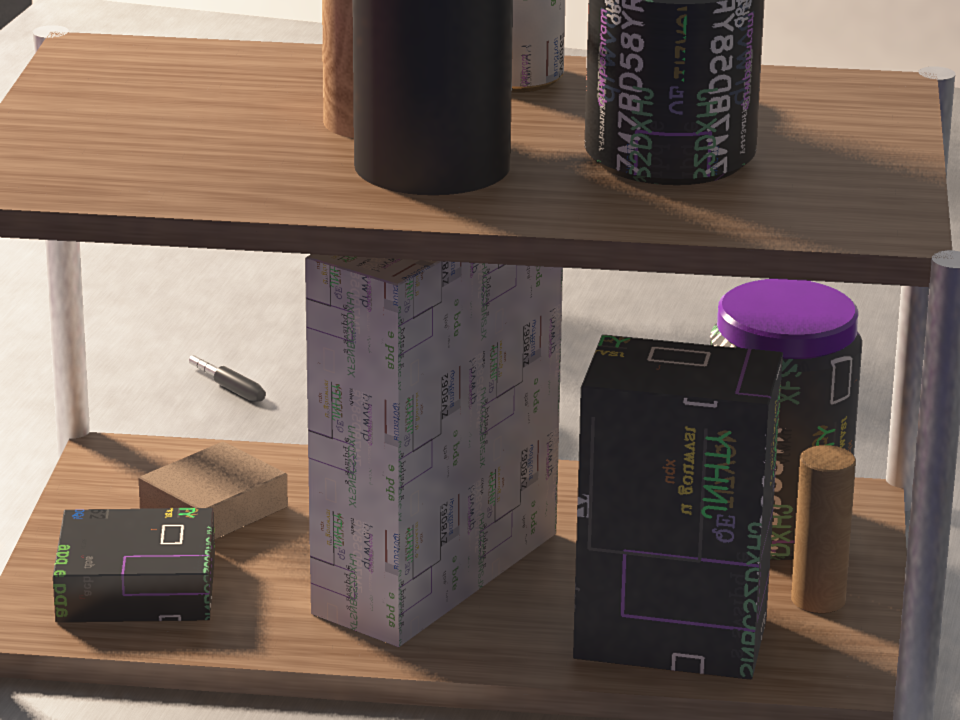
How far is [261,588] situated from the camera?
5.359ft

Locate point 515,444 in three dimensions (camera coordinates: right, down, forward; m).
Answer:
(0.019, 0.046, 1.625)

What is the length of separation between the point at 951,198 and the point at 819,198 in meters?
0.723

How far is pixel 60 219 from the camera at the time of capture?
1456 mm

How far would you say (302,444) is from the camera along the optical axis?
5.863 ft

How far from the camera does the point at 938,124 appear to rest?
5.157ft

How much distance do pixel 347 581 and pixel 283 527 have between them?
4.80 inches

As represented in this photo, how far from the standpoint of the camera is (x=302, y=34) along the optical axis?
2.483 metres

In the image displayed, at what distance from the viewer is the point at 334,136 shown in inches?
60.94

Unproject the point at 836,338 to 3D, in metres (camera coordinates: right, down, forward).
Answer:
(0.194, -0.012, 1.613)

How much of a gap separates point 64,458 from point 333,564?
0.255 metres

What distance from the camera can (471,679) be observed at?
5.091ft

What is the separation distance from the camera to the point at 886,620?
5.281 feet

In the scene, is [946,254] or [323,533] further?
[323,533]

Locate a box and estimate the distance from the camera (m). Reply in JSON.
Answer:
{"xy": [218, 487], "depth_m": 1.690}

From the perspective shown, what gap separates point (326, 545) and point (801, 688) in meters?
0.262

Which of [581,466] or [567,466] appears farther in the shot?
[567,466]
